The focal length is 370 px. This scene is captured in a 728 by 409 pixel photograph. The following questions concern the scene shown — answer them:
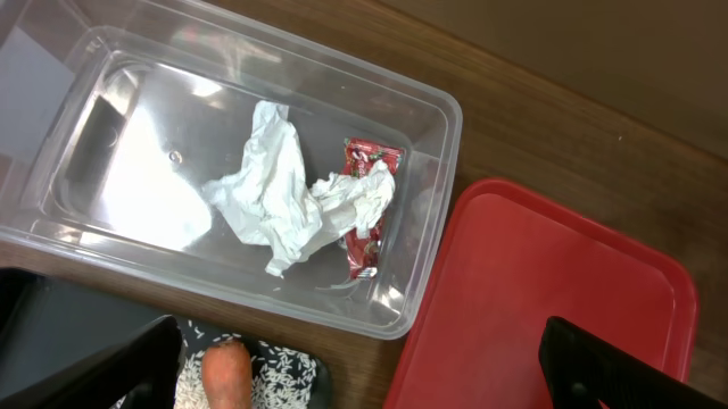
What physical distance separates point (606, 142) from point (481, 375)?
302 millimetres

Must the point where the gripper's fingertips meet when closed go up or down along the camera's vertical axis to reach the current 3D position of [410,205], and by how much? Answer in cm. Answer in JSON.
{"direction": "up", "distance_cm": 3.4}

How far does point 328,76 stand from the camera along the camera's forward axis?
29.5 cm

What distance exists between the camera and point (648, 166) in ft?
1.425

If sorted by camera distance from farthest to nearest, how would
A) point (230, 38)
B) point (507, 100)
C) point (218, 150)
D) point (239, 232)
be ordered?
1. point (507, 100)
2. point (218, 150)
3. point (239, 232)
4. point (230, 38)

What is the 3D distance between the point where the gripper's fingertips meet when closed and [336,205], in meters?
0.223

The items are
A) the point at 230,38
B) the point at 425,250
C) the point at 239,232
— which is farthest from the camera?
the point at 239,232

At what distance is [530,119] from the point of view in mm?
412

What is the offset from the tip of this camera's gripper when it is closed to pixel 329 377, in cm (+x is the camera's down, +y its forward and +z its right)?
(12.0, 23.4, -3.1)

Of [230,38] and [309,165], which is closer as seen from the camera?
[230,38]

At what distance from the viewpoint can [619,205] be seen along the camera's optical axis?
0.418 meters

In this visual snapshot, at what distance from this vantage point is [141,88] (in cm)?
33.4

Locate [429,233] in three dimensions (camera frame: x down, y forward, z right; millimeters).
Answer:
(20, 267, 47)

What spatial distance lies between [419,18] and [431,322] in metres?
0.321

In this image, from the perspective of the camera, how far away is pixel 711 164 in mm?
453

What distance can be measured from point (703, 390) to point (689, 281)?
12.1 cm

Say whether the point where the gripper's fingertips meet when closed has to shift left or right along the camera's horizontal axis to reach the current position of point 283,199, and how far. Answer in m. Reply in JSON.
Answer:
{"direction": "left", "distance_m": 0.067}

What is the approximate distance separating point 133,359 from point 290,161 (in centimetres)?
25.3

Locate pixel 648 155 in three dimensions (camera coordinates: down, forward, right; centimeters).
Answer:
(-6.1, 43.7, 34.0)

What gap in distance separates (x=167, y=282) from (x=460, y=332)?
0.265 m

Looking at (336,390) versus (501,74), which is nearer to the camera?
(336,390)

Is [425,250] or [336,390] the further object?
[336,390]

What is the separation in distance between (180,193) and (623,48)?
1.443ft

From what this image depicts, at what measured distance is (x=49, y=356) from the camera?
29.0 centimetres

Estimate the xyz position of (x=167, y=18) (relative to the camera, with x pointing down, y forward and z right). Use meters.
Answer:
(-0.145, 0.283, -0.153)

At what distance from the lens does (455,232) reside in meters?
0.371

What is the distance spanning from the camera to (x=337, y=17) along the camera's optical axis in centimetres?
38.6
